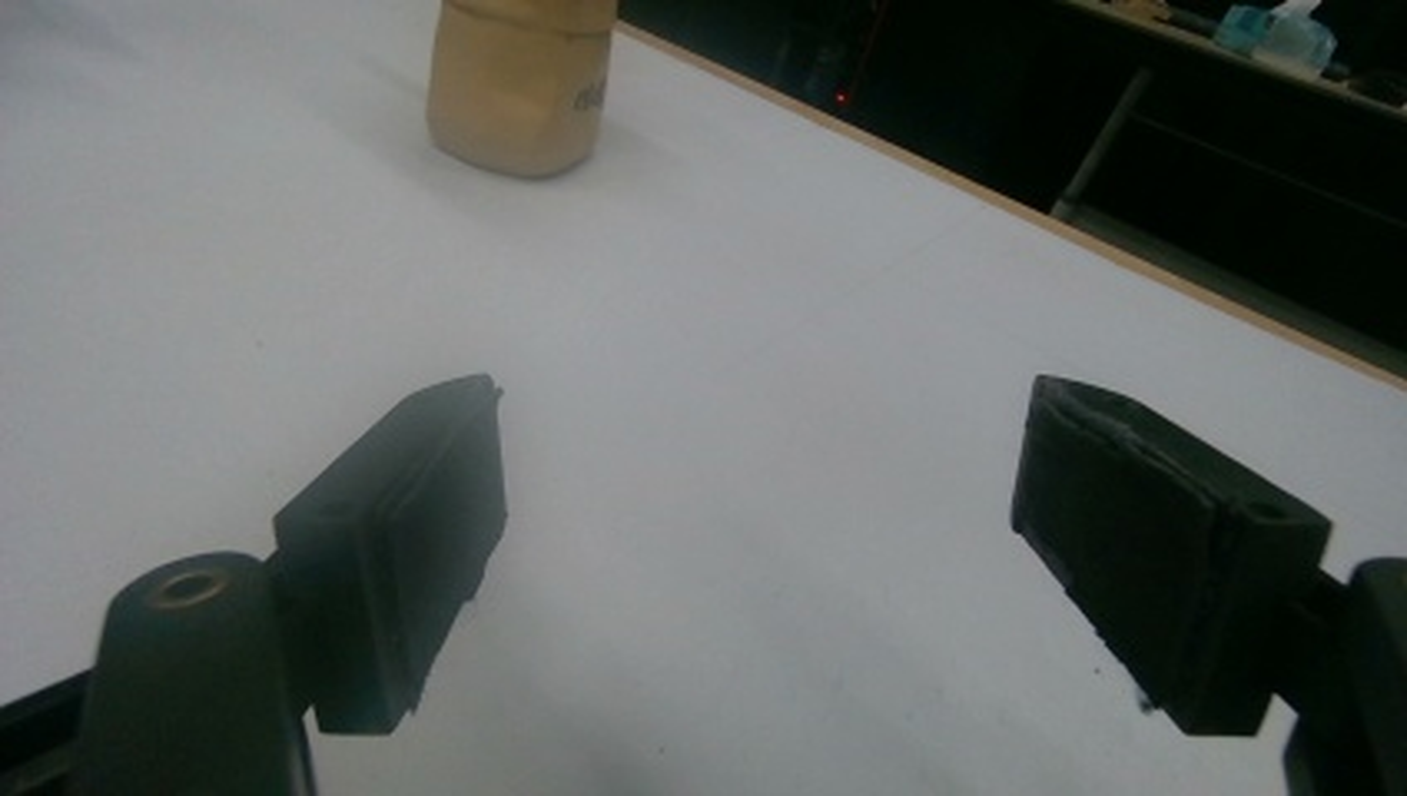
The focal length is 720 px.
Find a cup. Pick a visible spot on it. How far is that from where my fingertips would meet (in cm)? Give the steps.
Where the fingertips would meet: at (759, 439), depth ≈ 11.2 cm
Cup: at (519, 84), depth ≈ 28.1 cm
Ahead = object depth - fingertip depth = 28.1 - 11.2 = 16.9 cm
Right of the fingertips ≈ -8.0 cm
Down from the fingertips ≈ -12.9 cm
Distance = √(ahead² + right² + down²) = √(16.9² + (-8.0)² + (-12.9)²) = 22.7 cm
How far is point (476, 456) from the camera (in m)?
0.087
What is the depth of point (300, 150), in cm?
27.8
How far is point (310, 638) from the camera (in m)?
0.065
